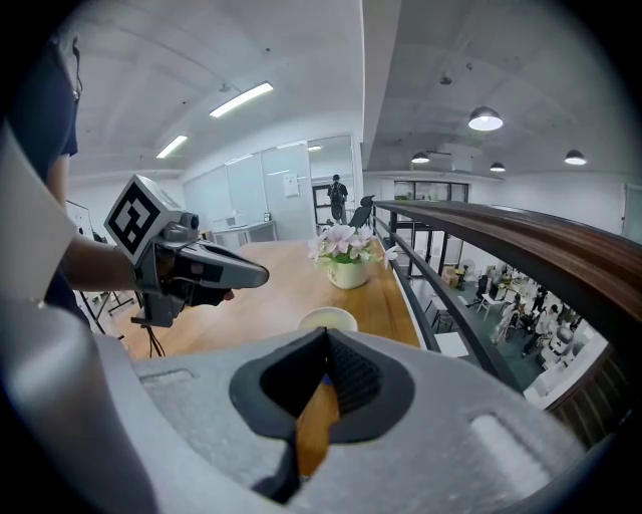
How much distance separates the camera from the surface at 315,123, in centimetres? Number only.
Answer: 252.5
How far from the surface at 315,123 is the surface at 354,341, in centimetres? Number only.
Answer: 362.9
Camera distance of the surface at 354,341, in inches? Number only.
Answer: 3.3
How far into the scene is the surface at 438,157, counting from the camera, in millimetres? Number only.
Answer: 3547
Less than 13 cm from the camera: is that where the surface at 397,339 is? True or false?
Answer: False.
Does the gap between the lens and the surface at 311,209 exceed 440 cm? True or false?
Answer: False.
